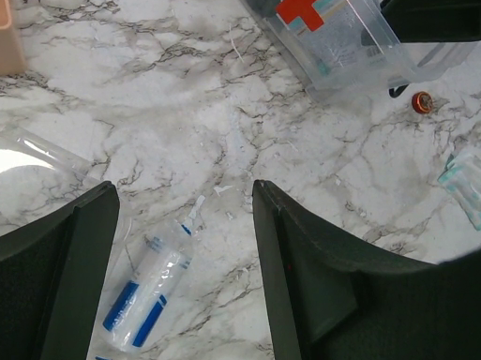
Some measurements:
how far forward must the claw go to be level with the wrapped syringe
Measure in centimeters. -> 1.0
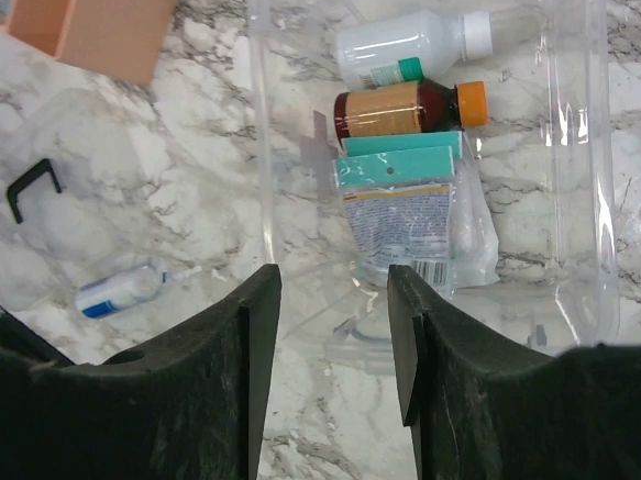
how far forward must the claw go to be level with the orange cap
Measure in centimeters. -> 14.5
